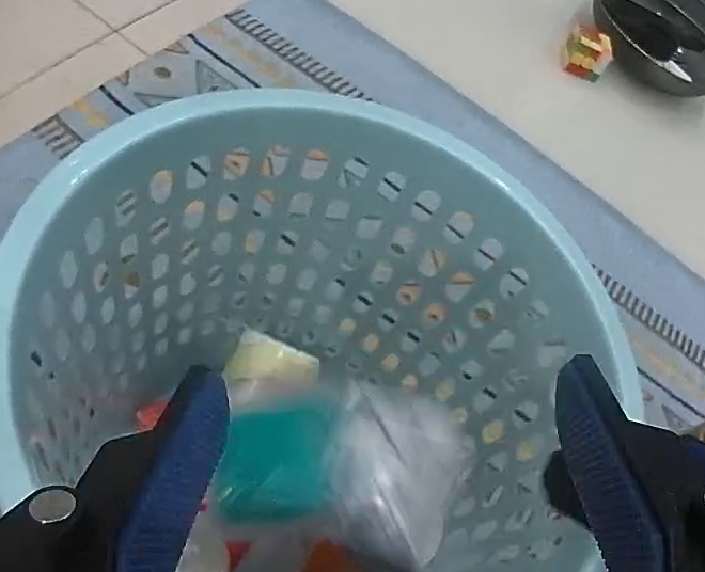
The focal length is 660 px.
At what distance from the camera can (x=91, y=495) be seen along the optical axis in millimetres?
85

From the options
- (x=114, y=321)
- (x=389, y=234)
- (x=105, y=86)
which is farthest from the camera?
(x=105, y=86)

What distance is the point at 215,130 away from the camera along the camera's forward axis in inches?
11.24

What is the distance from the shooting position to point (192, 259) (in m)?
0.350

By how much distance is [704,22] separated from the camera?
130.4cm

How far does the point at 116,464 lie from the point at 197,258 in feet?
0.873

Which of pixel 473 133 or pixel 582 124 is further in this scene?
pixel 582 124

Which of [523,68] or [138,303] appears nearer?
[138,303]

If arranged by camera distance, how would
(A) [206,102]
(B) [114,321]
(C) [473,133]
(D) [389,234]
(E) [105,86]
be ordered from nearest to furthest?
(A) [206,102]
(B) [114,321]
(D) [389,234]
(E) [105,86]
(C) [473,133]

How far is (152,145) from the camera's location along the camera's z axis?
0.875 ft

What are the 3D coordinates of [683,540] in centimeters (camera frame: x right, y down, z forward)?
(4.1, 3.4, 7.2)

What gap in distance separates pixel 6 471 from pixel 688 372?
0.653 metres

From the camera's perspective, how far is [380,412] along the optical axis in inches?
13.35

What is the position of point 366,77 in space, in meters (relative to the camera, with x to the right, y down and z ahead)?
(0.015, -0.233, 0.713)

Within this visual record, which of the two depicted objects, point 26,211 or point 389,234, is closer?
point 26,211

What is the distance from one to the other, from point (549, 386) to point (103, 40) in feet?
3.799

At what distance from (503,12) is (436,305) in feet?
2.248

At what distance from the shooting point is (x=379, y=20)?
0.778 m

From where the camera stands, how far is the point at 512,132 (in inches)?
29.33

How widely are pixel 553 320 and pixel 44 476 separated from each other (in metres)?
0.234

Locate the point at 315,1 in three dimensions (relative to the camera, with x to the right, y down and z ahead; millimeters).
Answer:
(-49, -348, 758)

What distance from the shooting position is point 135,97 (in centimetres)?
59.3

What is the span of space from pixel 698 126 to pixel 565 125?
0.969 feet
